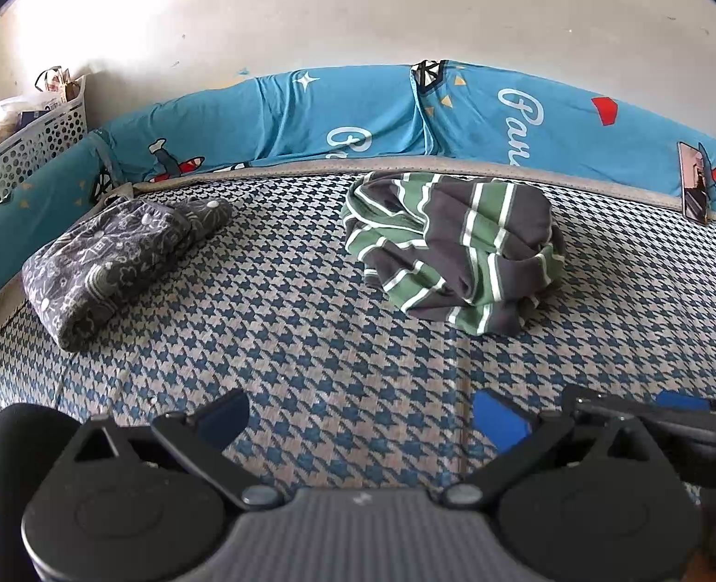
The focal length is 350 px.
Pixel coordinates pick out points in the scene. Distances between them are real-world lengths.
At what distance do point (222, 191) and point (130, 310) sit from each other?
0.280 m

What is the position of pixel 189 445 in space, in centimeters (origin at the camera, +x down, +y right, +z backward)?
(3.8, -4.3, -7.4)

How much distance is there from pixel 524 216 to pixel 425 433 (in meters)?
0.202

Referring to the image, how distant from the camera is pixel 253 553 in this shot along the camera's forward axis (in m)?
0.041

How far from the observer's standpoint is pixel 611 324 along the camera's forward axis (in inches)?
11.18

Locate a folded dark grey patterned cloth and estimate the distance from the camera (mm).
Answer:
(108,261), 332 mm

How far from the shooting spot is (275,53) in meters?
0.553

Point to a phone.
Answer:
(694, 182)

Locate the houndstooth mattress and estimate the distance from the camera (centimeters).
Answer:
[307, 344], 30.2 centimeters

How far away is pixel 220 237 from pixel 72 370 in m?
0.259

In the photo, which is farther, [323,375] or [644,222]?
[644,222]

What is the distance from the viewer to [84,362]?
11.50 inches

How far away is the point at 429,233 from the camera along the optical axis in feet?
0.951

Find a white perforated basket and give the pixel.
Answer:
(34, 131)

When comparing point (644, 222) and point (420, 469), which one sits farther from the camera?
point (644, 222)

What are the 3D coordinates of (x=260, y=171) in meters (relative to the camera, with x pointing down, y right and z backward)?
(-0.210, -0.168, -0.561)

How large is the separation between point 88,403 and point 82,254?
0.644 ft

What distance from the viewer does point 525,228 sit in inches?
10.61

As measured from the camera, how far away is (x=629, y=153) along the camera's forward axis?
1.473 ft

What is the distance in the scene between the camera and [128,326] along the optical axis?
13.05 inches

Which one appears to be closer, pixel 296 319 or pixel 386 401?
pixel 386 401

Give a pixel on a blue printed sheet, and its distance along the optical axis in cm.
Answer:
(354, 113), 52.8 cm
